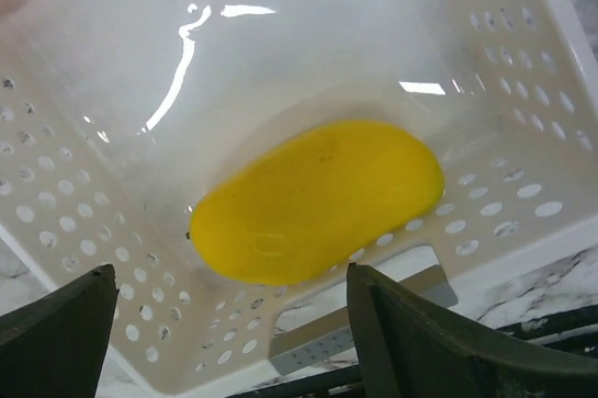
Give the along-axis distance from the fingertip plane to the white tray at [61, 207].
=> 0.060 meters
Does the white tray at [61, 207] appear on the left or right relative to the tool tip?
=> left
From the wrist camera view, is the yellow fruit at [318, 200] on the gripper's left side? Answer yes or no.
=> no
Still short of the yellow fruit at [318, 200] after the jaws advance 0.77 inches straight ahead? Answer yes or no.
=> yes
